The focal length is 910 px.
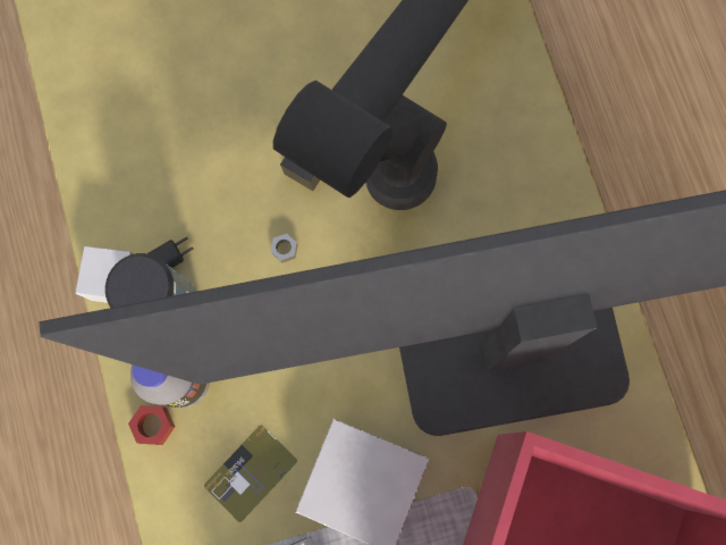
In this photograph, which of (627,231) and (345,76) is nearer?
(627,231)

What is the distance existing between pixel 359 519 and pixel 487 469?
5.72 inches

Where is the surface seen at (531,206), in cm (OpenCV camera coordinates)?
(17.7, -7.0, 96.6)

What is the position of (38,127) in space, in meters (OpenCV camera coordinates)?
(-0.646, -0.288, 1.786)

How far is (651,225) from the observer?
1.497 feet

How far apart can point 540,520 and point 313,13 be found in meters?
0.593

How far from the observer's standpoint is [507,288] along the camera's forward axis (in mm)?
577

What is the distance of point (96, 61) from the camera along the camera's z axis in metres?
1.018

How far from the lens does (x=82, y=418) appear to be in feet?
5.495

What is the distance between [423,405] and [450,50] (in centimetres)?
38.8

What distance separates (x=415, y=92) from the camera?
3.264 feet

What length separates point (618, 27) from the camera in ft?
4.511

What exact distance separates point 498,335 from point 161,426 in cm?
36.3

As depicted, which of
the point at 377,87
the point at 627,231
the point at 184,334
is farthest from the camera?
the point at 377,87

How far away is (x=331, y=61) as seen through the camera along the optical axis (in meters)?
1.006

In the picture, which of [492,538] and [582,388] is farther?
[582,388]

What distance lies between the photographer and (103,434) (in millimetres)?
1668
